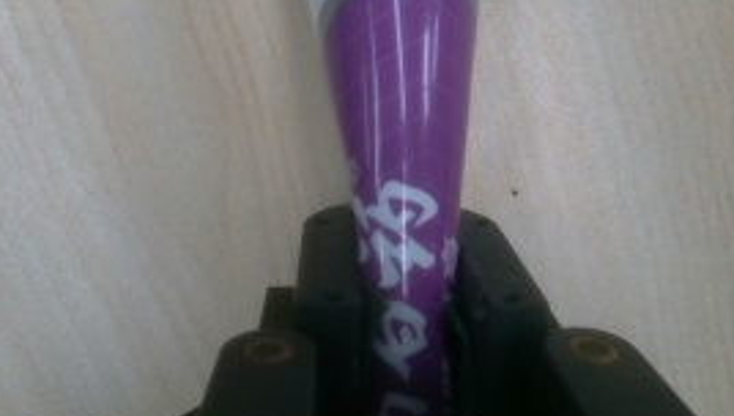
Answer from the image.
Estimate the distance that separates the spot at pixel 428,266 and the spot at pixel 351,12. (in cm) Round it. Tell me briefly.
My estimate is 3 centimetres.
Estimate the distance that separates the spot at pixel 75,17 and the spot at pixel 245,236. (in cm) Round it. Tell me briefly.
My estimate is 5 centimetres.
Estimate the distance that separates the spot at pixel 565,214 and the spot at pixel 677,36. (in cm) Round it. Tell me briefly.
My estimate is 4 centimetres.
